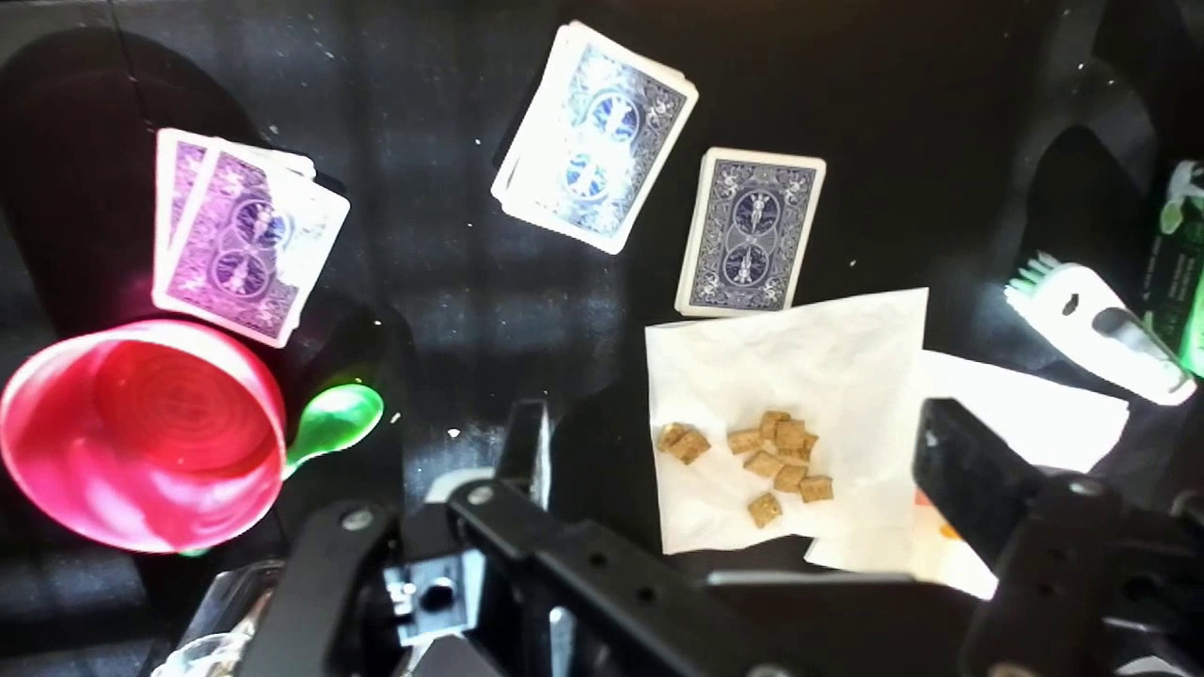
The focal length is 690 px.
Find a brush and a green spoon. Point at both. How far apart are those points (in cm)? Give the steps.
Brush: at (1101, 328), depth ≈ 37.6 cm
Green spoon: at (337, 420), depth ≈ 37.2 cm
Offset in the image plane ≈ 41.8 cm
Depth offset = 37.6 − 37.2 = 0.4 cm
Distance = √(offset in the image plane² + depth offset²) = √(41.8² + 0.4²) = 41.8 cm
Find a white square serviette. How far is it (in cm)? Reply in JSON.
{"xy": [846, 348], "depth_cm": 40.6}
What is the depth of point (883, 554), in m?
0.474
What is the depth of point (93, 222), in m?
0.327
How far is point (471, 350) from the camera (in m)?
0.378
